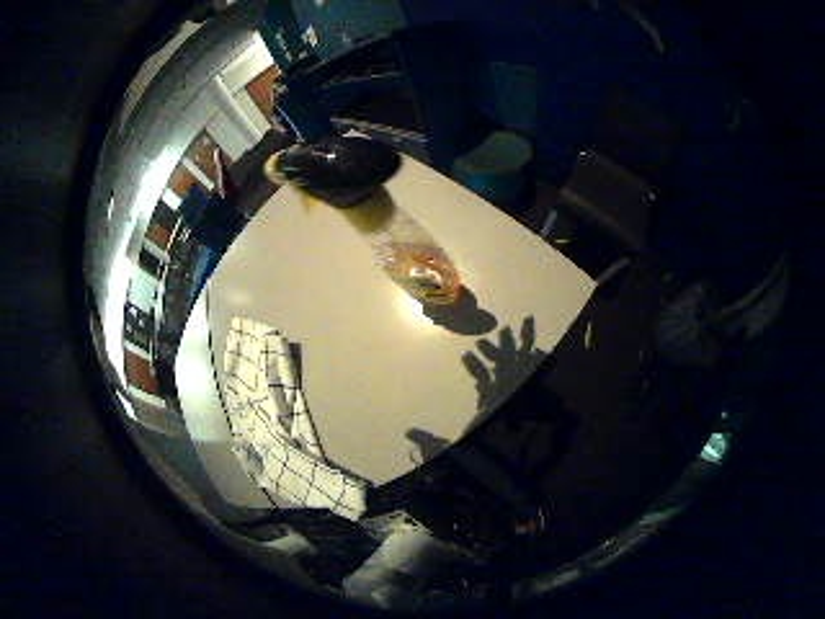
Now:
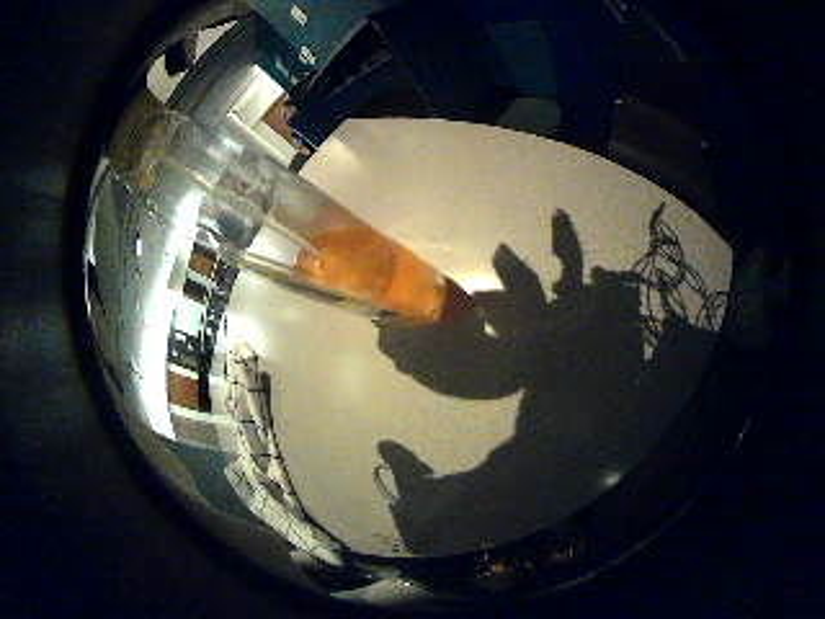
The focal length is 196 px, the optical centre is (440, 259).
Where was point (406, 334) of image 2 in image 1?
[437, 309]
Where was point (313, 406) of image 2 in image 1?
[365, 360]
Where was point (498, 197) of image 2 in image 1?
[483, 248]
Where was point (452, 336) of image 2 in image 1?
[460, 309]
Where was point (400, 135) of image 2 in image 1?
[420, 181]
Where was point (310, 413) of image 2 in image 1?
[362, 366]
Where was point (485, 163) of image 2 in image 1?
[478, 227]
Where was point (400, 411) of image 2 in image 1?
[435, 346]
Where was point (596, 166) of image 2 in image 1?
[532, 239]
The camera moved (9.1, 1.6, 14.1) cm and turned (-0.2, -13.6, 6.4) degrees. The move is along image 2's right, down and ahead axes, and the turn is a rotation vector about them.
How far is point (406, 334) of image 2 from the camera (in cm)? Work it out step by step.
In image 1: (437, 309)
Lens distortion: small
Without the rotation = (437, 309) rotated by (0.2, 13.6, -6.4) degrees = (490, 307)
Parallax in x = 490 − 406 = 84 px
Pixels from centre = 490 − 440 = 50 px
Depth = (focal length × move right − pixels from centre × move ahead) / parallax = (196 × 9.1 − 50 × 14.1) / 84 = (1783.6 − 705) / 84 = 1078.6 / 84 = 12.8 cm
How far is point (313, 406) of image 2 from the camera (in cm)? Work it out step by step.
In image 1: (365, 360)
Lens distortion: too large to triangulate
Depth by eye ≈ 13.6 cm
